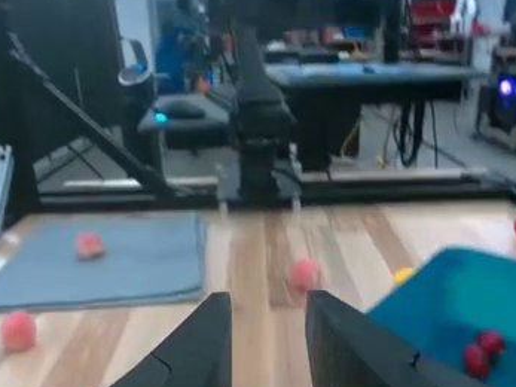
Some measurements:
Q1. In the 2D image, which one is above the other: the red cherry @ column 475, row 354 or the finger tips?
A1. The finger tips.

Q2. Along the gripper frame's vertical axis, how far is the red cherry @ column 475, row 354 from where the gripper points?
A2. Down: 15.3 cm.

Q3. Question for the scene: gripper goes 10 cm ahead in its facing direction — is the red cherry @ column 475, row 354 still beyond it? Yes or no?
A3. Yes.

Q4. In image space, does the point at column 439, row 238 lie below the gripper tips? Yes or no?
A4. No.

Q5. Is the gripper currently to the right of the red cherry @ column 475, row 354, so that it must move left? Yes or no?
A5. No.

